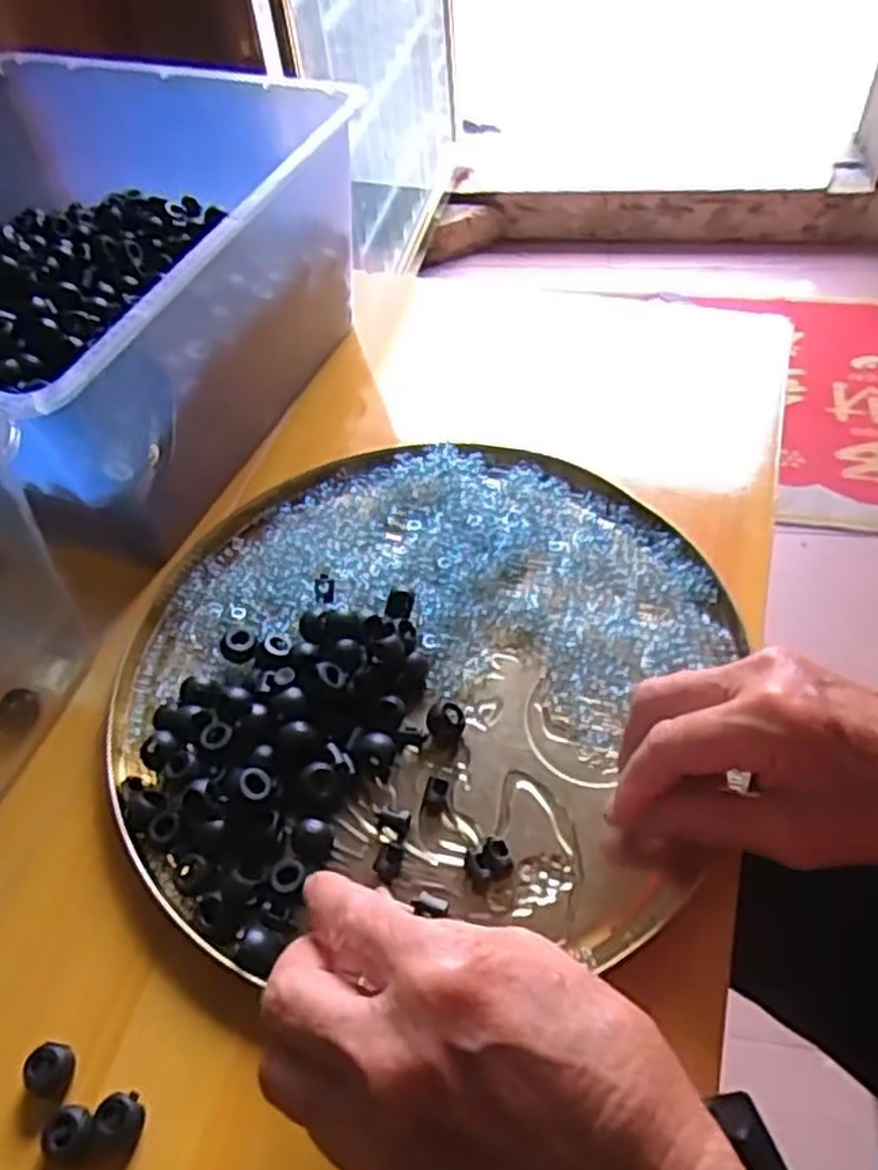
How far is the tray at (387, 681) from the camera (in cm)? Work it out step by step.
Endpoints: (128, 651), (748, 651)
Real span ≈ 29.9 cm
Span in the image = 748 - 128 = 620 px
Focal length ≈ 840 px
Depth = focal length × real span / span in the image = 840 × 29.9 / 620 = 40.5 cm
